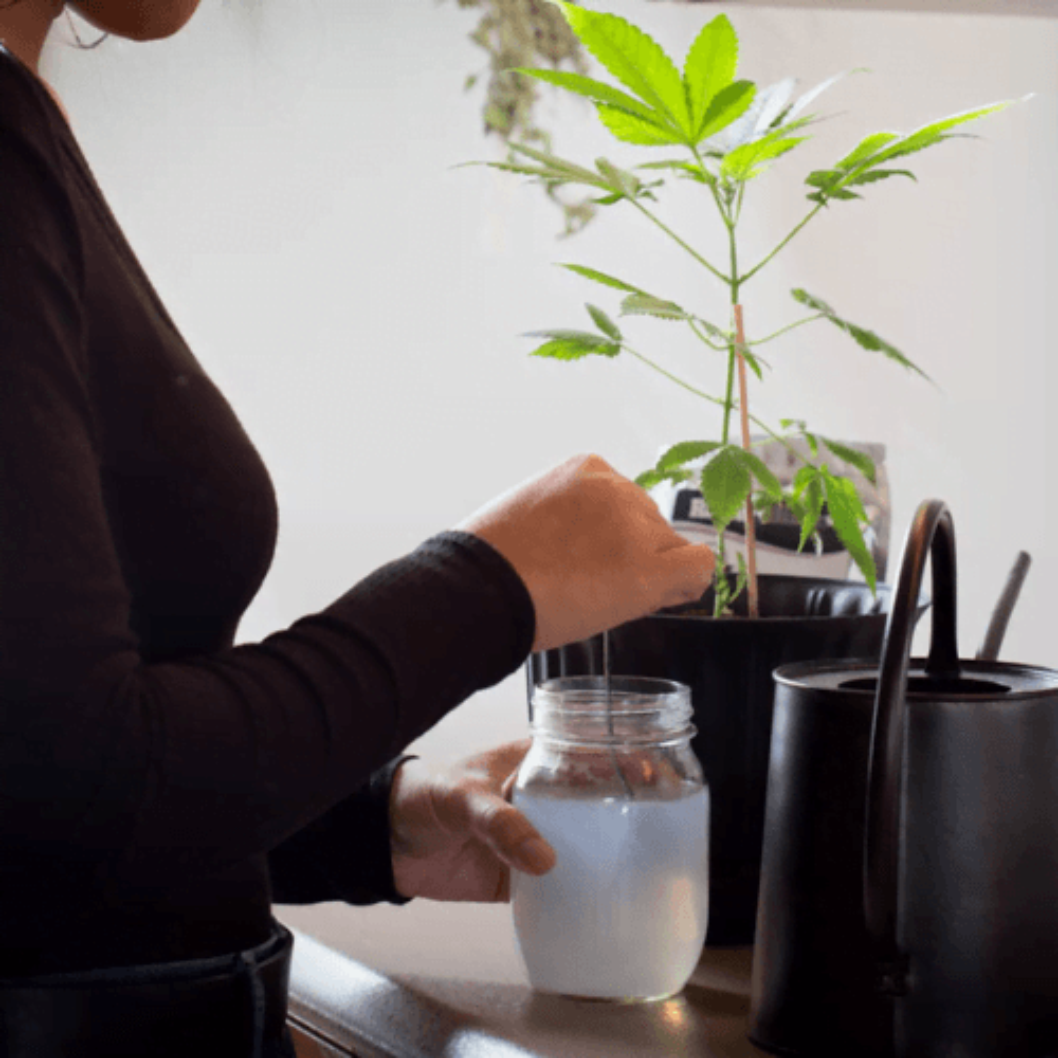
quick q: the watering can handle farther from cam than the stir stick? no
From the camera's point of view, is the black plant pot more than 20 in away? yes
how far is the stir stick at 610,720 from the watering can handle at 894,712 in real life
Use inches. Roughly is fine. I get 7 in.
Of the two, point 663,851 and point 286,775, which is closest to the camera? The closer one is point 286,775.
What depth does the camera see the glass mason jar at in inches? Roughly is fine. It's about 34 in away.
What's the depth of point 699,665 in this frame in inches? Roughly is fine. Estimated at 36 in.
